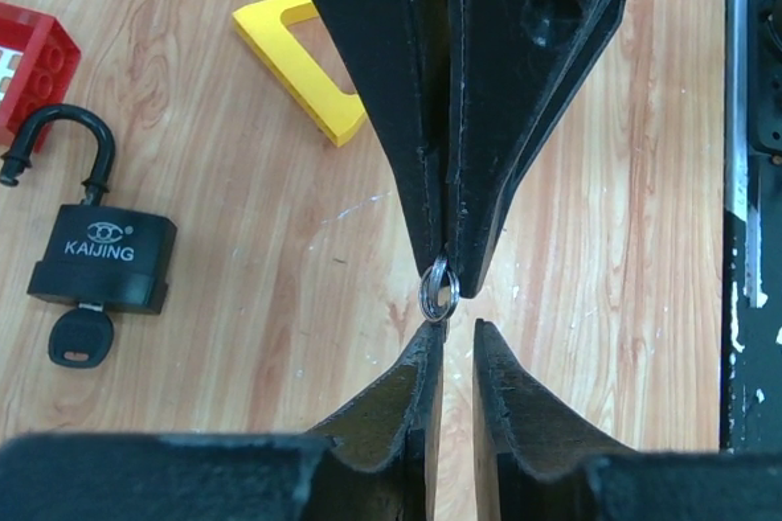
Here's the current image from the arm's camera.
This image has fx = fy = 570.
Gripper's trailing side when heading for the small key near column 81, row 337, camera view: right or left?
right
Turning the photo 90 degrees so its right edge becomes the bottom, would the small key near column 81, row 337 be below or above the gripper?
above
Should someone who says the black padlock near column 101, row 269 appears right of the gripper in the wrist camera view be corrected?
yes
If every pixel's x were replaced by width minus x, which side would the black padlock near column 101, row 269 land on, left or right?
right
